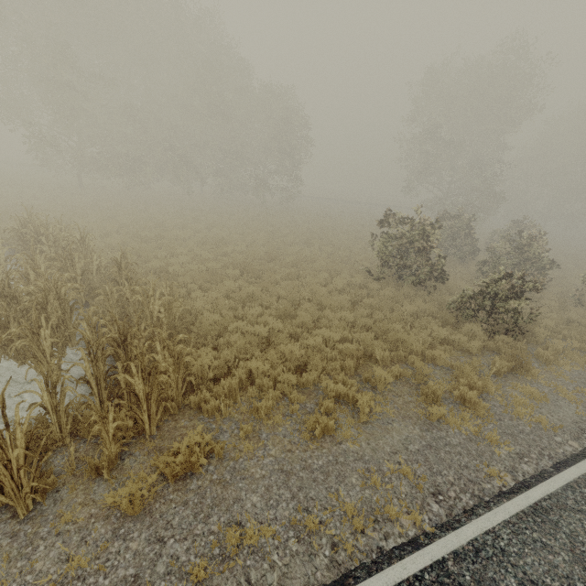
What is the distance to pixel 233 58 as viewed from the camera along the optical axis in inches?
1069

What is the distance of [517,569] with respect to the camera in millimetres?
3859

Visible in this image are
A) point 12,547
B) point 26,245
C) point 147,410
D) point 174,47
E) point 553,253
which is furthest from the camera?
point 553,253

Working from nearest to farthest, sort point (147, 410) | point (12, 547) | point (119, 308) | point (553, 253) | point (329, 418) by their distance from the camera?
point (12, 547)
point (147, 410)
point (329, 418)
point (119, 308)
point (553, 253)

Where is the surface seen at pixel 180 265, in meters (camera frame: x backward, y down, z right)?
(-12.87, -1.23, -4.93)

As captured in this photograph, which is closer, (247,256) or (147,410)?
(147,410)

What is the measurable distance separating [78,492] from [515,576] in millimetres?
6005

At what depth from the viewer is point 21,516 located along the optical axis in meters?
3.80

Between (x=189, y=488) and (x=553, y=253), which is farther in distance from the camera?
(x=553, y=253)

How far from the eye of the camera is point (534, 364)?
361 inches

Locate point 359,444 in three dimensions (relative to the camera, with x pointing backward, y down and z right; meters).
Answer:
(-5.49, 2.84, 1.24)

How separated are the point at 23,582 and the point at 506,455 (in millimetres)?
7662

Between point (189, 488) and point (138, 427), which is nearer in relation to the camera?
point (189, 488)

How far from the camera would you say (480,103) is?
29562mm

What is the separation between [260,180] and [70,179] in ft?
71.6

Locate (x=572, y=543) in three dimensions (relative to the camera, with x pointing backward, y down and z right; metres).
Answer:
(-4.24, 3.62, 4.05)

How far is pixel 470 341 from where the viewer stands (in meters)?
9.83

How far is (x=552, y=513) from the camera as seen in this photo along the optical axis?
183 inches

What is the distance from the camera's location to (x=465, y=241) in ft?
64.8

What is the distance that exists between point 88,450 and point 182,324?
150 inches

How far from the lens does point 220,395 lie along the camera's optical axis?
605 centimetres
